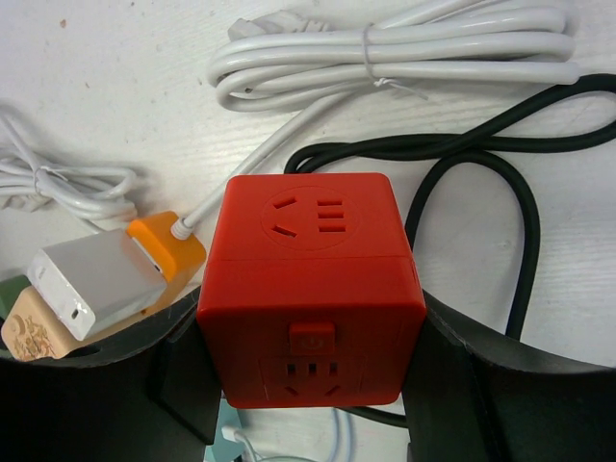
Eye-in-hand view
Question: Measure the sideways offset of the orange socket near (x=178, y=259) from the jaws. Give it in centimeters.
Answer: 9.1 cm left

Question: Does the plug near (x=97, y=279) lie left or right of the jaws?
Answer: Left

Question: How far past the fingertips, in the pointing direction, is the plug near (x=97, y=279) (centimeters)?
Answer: 4.1 cm

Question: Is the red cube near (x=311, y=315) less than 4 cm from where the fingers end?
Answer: No

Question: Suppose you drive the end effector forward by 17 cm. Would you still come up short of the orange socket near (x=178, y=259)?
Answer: No

